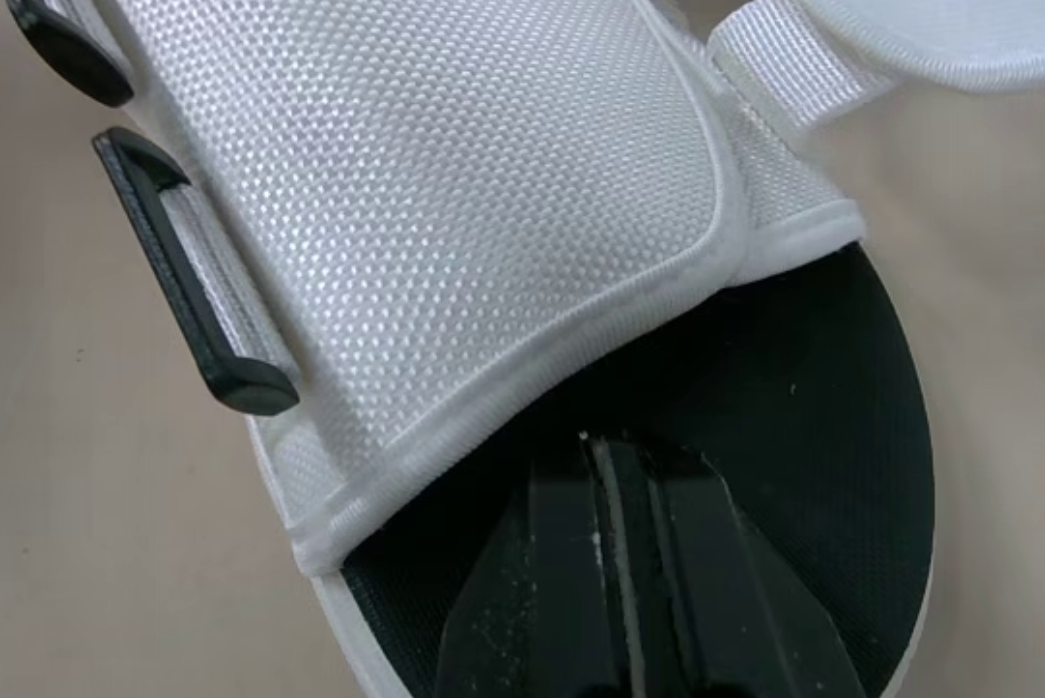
Can you estimate how long the white strap seen at (785, 66) is? Reply in plain English.
The overall length of the white strap seen at (785, 66) works out to 0.024 m.
